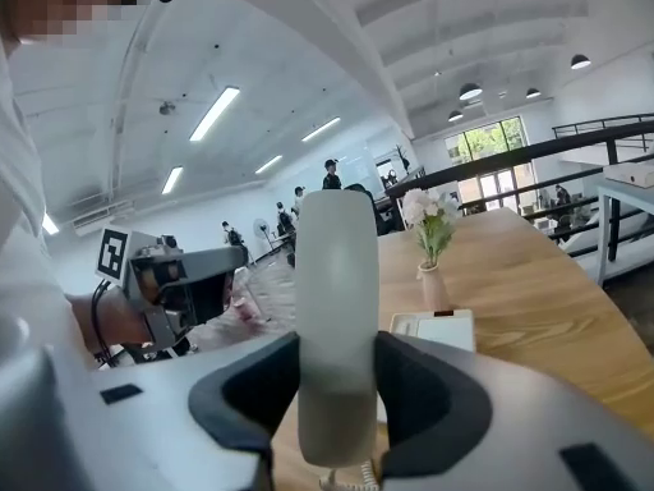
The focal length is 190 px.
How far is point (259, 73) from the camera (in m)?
2.56
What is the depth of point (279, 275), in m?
4.07
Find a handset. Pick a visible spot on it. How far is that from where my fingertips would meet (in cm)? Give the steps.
Where the fingertips would meet: pixel (327, 331), depth ≈ 10.7 cm
Handset: pixel (337, 299), depth ≈ 9.7 cm
Ahead = object depth − fingertip depth = 9.7 − 10.7 = -1.0 cm
Right of the fingertips ≈ 0.6 cm
Down from the fingertips ≈ -2.3 cm
Distance = √(ahead² + right² + down²) = √((-1.0)² + 0.6² + (-2.3)²) = 2.6 cm
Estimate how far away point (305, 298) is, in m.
0.10
